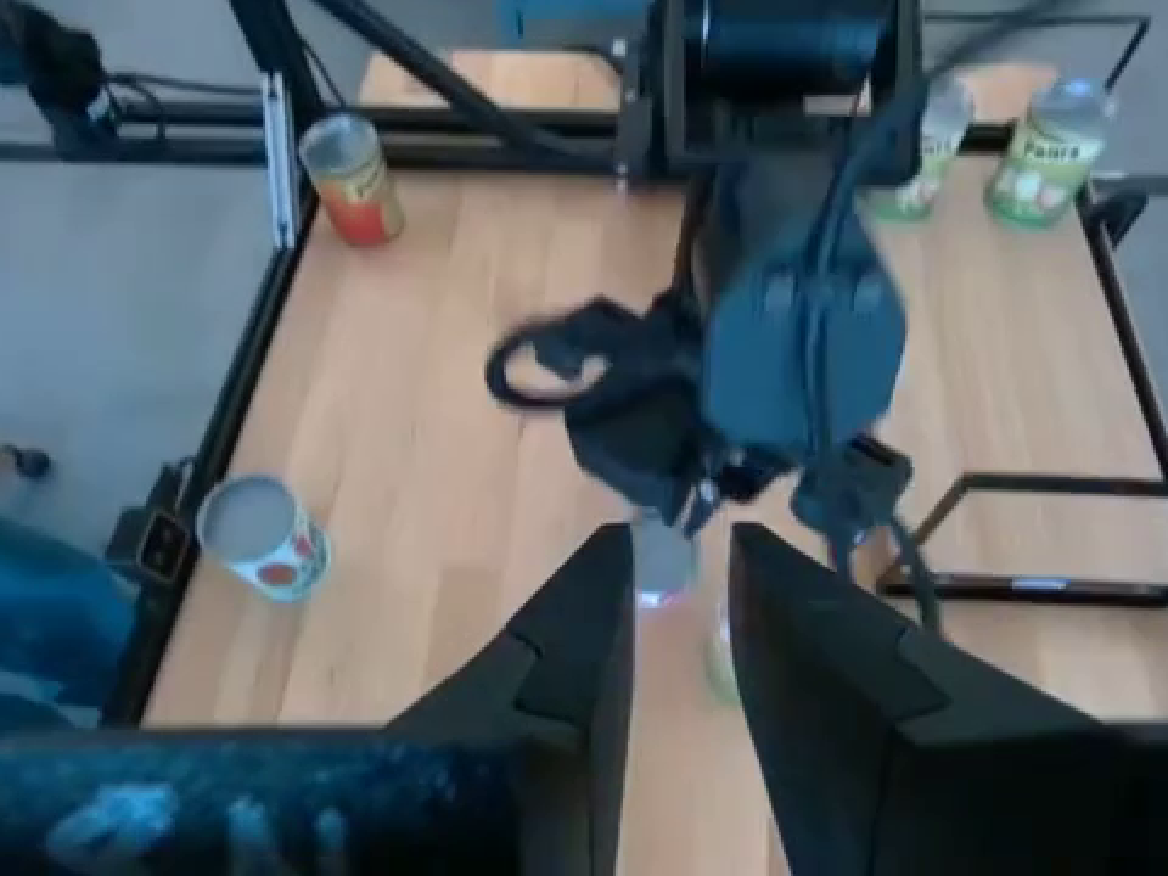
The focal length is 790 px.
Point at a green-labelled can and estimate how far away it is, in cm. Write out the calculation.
Position in the image: (1059, 132)
Endpoints: (1014, 131), (1089, 172)
Size in the image = sqrt((1089 - 1014)^2 + (172 - 131)^2) = 85 px
Real size ≈ 6.7 cm
Depth = focal length * real size / size in the image = 790 * 6.7 / 85 = 62.3 cm
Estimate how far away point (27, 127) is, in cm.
206.2
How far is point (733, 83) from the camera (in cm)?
25.9
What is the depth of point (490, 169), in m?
0.799
